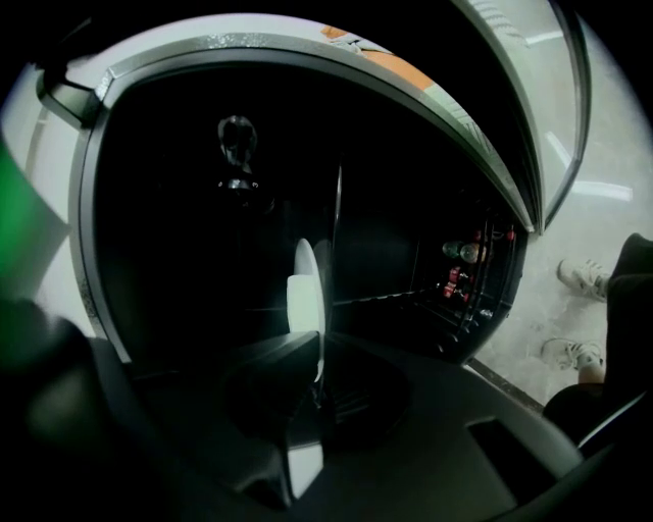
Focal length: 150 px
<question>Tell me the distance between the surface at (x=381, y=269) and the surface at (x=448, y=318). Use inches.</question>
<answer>About 10.0 inches</answer>
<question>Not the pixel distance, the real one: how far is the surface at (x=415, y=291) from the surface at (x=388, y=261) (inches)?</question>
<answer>About 7.6 inches</answer>
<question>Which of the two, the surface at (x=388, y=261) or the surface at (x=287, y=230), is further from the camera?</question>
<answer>The surface at (x=388, y=261)</answer>
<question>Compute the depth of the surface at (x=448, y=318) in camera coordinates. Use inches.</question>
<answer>About 14.5 inches</answer>
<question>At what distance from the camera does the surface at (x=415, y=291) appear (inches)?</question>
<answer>About 20.6 inches</answer>
